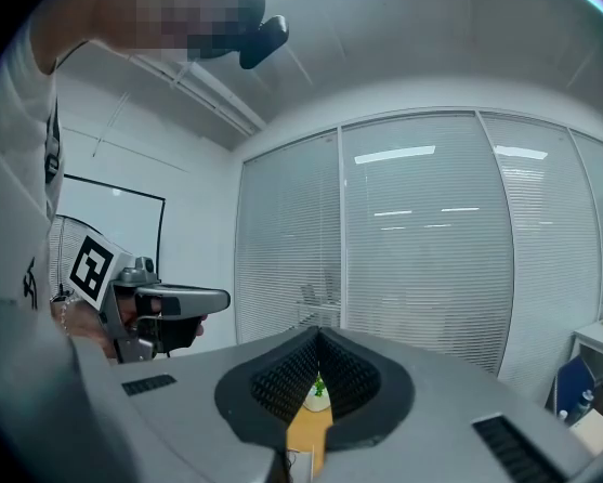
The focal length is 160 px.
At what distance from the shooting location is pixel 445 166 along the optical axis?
80.7 cm

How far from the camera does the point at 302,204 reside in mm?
1341

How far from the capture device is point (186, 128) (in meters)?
1.471

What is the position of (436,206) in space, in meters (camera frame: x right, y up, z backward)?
(0.845, 0.231, -0.827)

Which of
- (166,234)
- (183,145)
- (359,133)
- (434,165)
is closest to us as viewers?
(434,165)

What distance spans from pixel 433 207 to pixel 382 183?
14.75 inches

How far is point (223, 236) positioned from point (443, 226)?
2030 mm

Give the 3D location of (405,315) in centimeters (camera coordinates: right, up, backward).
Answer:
(64.4, -46.5, -85.0)

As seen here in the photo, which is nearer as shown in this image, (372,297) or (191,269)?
(372,297)

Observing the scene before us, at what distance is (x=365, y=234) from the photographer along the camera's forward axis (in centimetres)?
104.8

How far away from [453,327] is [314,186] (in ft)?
4.631

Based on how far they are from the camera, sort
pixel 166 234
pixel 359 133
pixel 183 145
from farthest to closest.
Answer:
pixel 183 145, pixel 166 234, pixel 359 133

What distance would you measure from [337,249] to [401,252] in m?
0.434

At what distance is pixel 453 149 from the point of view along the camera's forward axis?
0.780m

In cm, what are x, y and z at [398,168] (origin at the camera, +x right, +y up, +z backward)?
(66.6, 51.6, -97.2)

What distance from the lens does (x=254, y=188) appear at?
5.442 feet

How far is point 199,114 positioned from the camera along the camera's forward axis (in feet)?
5.200

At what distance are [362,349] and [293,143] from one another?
1719 mm

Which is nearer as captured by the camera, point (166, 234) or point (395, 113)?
point (395, 113)

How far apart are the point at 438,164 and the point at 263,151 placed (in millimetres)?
1611

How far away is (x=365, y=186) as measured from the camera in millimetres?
1083

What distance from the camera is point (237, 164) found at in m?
1.855

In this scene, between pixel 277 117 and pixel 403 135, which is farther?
pixel 277 117
